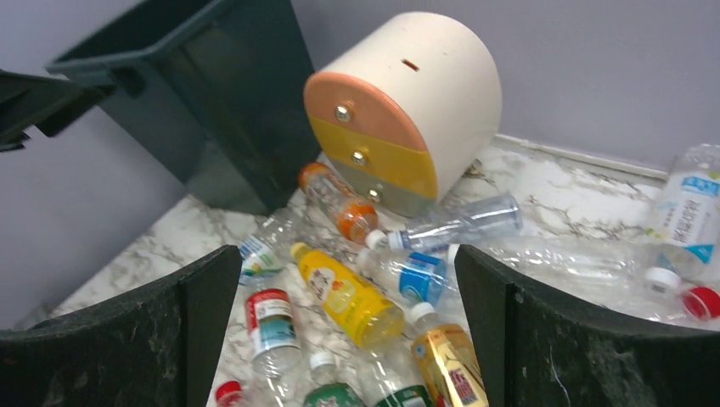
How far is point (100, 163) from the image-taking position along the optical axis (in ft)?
2.351

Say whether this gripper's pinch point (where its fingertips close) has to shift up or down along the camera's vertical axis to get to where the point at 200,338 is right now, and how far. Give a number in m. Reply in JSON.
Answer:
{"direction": "down", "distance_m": 0.022}

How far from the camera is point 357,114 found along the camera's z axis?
456 millimetres

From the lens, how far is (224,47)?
0.500 meters

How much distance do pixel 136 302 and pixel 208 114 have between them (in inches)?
18.49

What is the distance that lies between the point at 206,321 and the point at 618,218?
0.539 metres

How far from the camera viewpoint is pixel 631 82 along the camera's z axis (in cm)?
46.1

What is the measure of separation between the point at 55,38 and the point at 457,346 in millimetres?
784

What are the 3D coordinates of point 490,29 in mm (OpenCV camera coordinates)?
(184, -256, 527)

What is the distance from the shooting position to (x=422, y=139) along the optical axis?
41.5 centimetres

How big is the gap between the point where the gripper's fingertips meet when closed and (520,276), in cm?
6.8

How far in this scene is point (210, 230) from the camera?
0.720 meters

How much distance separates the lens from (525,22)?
1.608 ft

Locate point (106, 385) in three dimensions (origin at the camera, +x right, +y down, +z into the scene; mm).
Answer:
(-50, 35, 70)

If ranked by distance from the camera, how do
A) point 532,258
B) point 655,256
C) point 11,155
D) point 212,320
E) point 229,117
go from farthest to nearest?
point 11,155, point 229,117, point 532,258, point 655,256, point 212,320

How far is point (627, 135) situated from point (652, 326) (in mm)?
560

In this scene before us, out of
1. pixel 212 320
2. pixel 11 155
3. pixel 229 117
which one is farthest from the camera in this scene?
pixel 11 155

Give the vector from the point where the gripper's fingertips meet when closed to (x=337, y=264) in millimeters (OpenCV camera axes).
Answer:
(-28, 63, 357)

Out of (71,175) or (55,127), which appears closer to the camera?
(55,127)

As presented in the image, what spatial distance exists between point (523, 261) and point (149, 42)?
2.369 ft

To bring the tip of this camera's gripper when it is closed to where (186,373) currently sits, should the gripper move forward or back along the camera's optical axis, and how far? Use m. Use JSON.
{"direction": "back", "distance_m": 0.047}

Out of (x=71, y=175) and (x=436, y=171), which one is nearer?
(x=436, y=171)

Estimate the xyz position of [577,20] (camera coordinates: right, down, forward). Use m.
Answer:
(0.265, -0.229, 0.448)

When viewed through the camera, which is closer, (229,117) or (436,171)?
(436,171)

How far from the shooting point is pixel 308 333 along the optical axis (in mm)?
511

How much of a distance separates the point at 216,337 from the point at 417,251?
397 millimetres

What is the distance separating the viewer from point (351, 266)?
0.563 m
